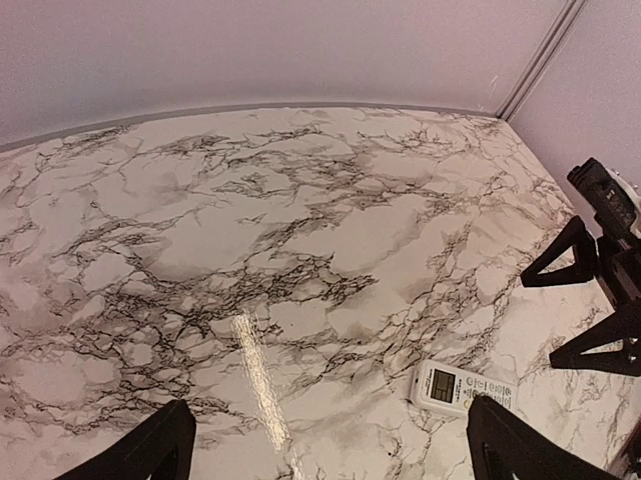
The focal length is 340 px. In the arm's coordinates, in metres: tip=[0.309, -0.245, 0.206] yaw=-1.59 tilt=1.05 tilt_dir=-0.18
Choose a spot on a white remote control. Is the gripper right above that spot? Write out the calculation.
White remote control: at (444, 389)
Going straight down, the gripper lands at: (267, 441)
Offset right in the picture ≈ 0.165 m
Offset up in the picture ≈ 0.046 m
Picture right, in the arm's axes = (cos(yaw), sin(yaw)) = (cos(-1.59), sin(-1.59)) = (-0.019, -1.000)
Picture up, in the arm's axes = (-sin(yaw), cos(yaw)) = (1.000, -0.019)
Move = offset right · picture right + offset up · picture up = 0.165 · (-0.019, -1.000) + 0.046 · (1.000, -0.019) = (0.043, -0.166) m
New position = tip + move = (0.309, -0.245) + (0.043, -0.166) = (0.352, -0.411) m
Length of the move = √(0.043² + (-0.166)²) = 0.171 m
Lined up (within 0.02 m)? 0.171 ≥ 0.02, so no
